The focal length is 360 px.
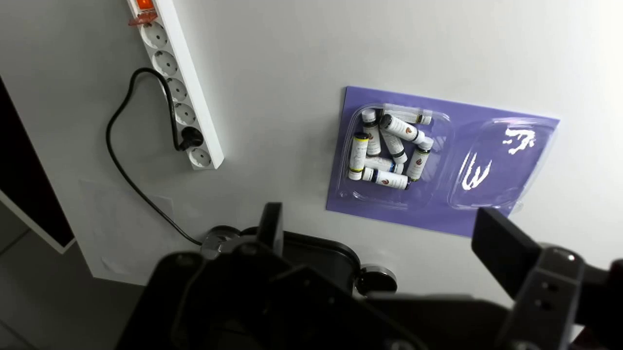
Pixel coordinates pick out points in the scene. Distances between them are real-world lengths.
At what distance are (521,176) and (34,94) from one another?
87.8 cm

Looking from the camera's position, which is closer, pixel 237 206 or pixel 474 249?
pixel 474 249

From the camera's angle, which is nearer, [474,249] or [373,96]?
[474,249]

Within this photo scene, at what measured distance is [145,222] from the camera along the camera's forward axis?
0.81m

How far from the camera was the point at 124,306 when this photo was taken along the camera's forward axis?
4.366ft

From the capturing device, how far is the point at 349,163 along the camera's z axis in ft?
2.09

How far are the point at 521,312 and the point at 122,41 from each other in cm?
65.2

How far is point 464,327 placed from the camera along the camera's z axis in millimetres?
86

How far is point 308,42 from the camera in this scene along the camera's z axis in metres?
0.53

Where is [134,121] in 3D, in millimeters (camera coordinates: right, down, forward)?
(-329, -101, 657)

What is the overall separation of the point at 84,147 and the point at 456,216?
73.8cm

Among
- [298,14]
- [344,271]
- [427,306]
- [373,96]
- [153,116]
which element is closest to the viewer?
[427,306]

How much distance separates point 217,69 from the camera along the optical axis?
22.66 inches

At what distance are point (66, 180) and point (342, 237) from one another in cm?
60.7

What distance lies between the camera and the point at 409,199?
66.5 cm

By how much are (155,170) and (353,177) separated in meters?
0.40

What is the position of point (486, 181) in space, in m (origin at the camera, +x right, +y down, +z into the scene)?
(0.301, 0.009, 0.620)

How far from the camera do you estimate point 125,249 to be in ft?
2.88

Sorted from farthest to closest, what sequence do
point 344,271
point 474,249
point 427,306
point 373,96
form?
point 344,271
point 373,96
point 474,249
point 427,306

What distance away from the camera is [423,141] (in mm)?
573

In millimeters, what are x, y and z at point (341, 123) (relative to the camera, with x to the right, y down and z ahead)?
(48, -87, 598)

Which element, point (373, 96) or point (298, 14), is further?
point (373, 96)

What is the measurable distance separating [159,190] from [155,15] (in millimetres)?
368
